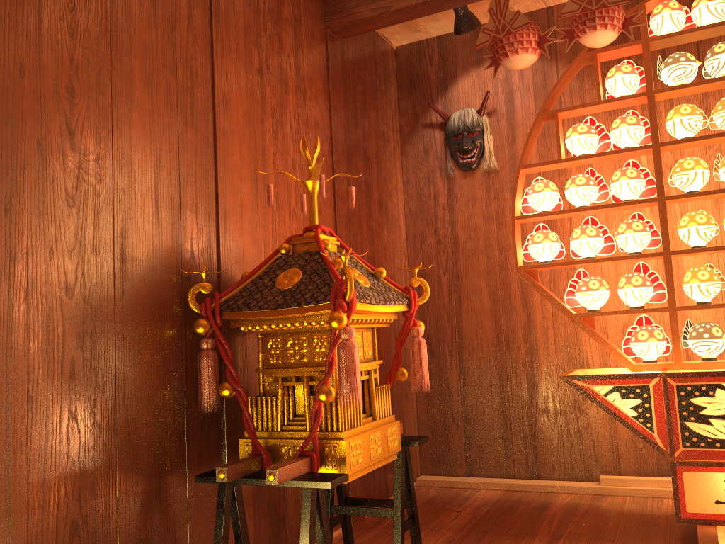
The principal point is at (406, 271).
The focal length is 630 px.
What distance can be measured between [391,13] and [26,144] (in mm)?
1818

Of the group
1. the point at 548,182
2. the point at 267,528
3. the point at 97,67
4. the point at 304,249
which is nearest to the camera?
the point at 97,67

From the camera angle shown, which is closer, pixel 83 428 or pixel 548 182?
pixel 83 428

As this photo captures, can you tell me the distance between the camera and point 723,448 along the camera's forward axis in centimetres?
225

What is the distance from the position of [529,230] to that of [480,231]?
0.27m

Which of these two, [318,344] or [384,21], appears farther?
[384,21]

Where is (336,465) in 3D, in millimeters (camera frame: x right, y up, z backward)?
(-201, -557, -1808)

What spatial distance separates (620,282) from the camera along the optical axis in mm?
2563

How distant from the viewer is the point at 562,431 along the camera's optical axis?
3206mm

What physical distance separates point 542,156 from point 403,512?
2.00 m

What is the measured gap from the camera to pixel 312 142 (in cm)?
277

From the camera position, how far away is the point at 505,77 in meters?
3.46

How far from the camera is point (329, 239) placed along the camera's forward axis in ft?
6.85

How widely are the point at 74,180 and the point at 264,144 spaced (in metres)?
0.89

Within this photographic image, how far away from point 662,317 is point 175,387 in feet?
7.45

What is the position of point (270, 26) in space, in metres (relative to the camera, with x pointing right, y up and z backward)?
(-0.55, 1.00, -2.55)

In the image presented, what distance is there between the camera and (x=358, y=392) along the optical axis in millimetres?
1721

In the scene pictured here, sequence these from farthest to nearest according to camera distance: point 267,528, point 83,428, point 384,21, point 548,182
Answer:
point 384,21
point 548,182
point 267,528
point 83,428

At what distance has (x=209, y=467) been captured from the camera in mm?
1993

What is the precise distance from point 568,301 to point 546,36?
1.09m

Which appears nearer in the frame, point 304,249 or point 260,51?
point 304,249

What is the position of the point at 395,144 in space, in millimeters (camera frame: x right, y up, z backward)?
(-63, 734, -3615)

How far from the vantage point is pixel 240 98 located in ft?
7.62
